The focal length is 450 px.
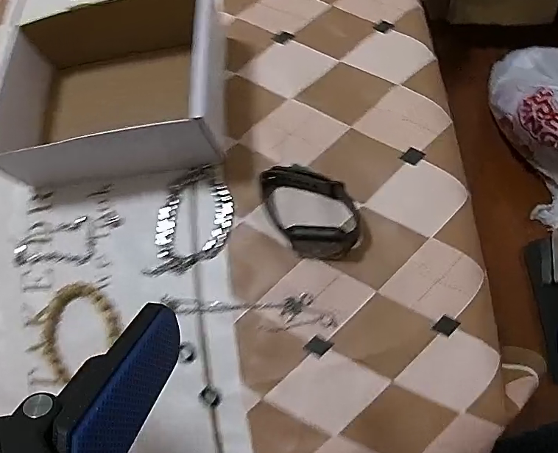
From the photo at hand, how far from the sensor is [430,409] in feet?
0.87

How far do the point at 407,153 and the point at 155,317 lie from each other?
0.816 feet

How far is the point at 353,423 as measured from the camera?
0.27 metres

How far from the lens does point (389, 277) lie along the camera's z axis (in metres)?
0.29

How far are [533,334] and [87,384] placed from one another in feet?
2.49

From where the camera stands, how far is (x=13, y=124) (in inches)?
12.51

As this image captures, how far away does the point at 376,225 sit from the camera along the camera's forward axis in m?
0.30

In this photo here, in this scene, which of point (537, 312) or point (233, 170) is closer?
point (233, 170)

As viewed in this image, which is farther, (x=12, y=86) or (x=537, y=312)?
(x=537, y=312)

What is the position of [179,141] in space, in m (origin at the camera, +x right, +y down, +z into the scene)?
(-0.065, -0.053, 0.286)

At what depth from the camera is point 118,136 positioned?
27.1 centimetres

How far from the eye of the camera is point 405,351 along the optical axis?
278 mm

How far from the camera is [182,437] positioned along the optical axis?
0.928 ft

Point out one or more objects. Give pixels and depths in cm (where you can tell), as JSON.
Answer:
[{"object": "thin silver necklace", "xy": [255, 307]}, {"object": "silver link bracelet", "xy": [193, 219]}, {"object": "checkered tablecloth", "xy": [373, 120], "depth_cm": 32.1}, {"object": "empty white cardboard box", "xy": [108, 153], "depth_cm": 29.4}, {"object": "wooden bead bracelet", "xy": [79, 329]}, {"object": "black watch", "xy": [311, 219]}]

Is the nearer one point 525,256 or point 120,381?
point 120,381

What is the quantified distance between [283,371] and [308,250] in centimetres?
8.1

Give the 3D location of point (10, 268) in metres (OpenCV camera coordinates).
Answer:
(-0.226, 0.039, 0.331)

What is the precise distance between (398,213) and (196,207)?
142 mm
